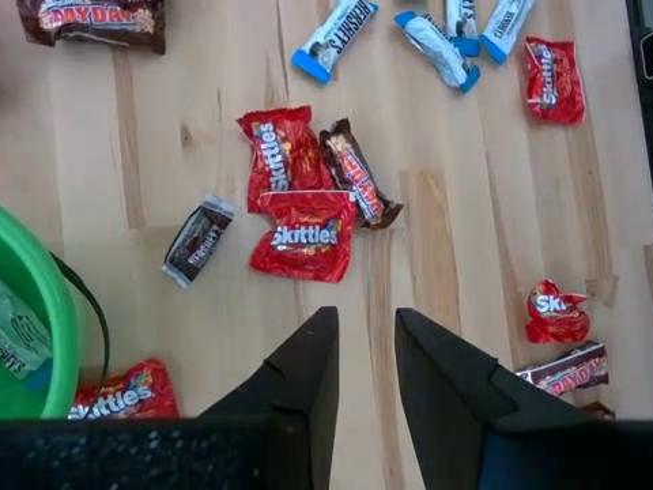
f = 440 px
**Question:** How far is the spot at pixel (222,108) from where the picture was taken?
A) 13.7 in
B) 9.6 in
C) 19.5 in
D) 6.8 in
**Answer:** A)

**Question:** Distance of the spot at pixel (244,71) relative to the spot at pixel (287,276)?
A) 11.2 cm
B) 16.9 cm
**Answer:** B)

